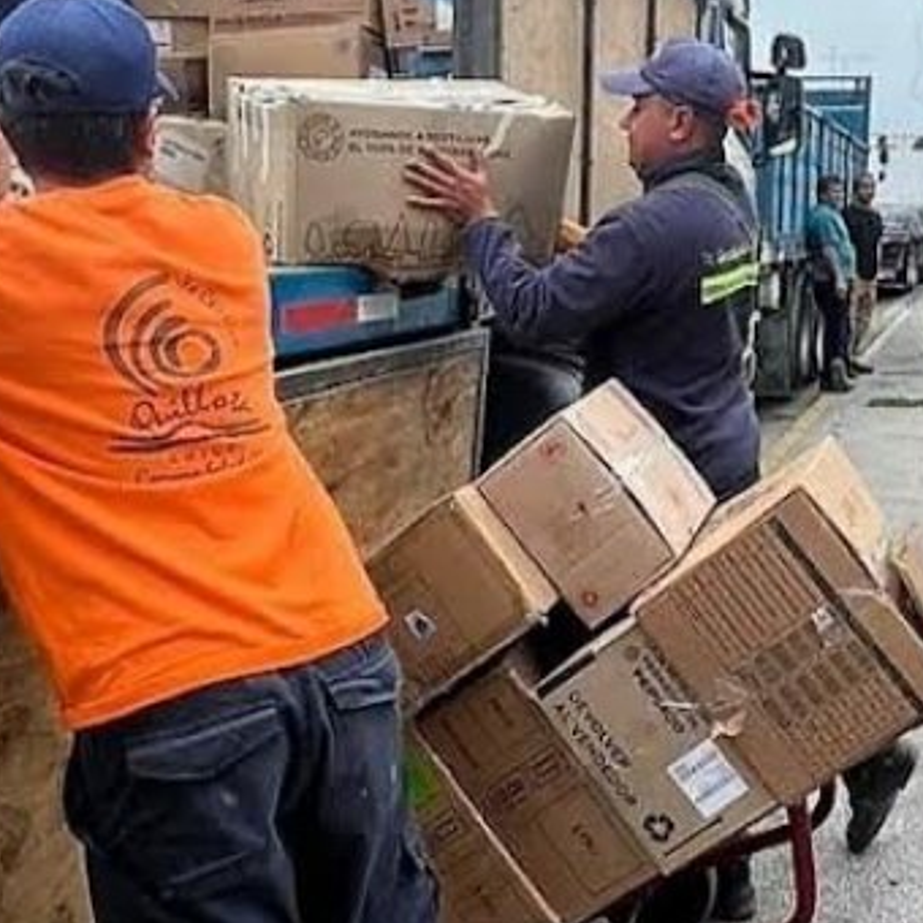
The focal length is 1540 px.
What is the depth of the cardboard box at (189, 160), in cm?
291.0
